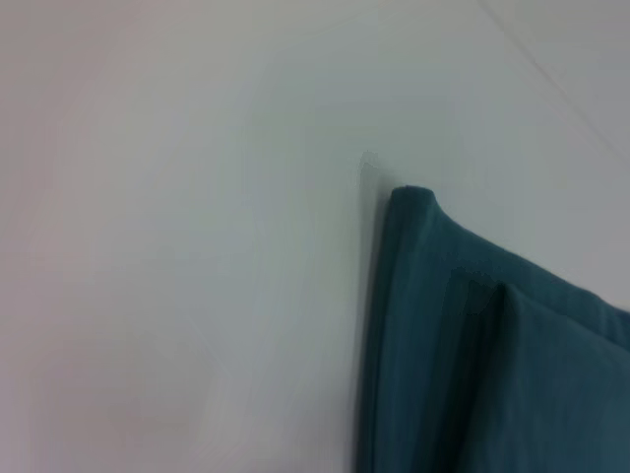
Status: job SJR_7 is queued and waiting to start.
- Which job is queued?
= SJR_7
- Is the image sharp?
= No, it looks soft and slightly blurry.
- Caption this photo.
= A folded piece of dark teal fabric on a plain pale surface.
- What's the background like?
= It's a plain, smooth, pale grey surface with a faint diagonal line near the top right.
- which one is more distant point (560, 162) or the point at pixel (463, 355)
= point (560, 162)
